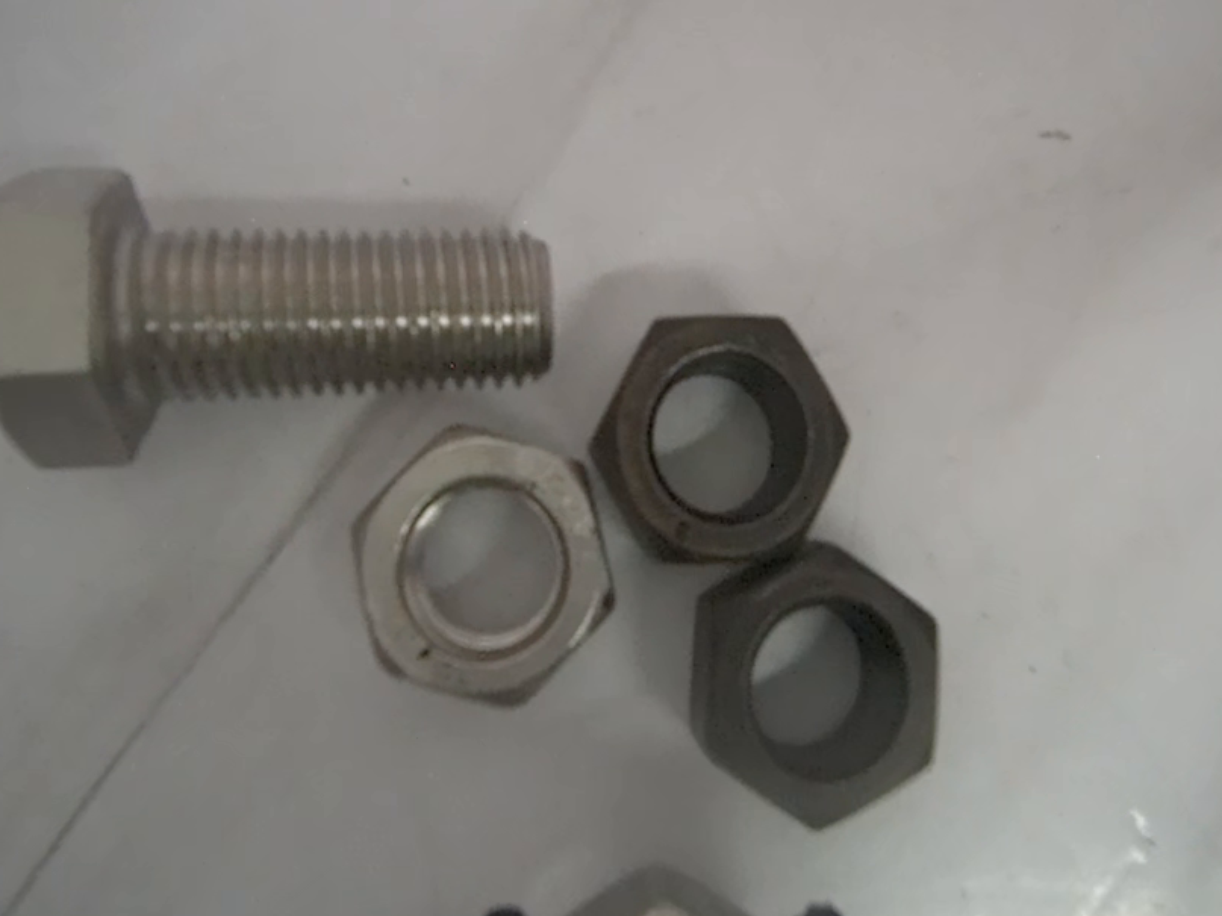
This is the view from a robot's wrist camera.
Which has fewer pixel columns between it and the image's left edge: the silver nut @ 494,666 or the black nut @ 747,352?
the silver nut
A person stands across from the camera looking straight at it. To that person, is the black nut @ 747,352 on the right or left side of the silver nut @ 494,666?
left
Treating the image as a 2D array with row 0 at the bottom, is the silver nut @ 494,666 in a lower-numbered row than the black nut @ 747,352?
yes
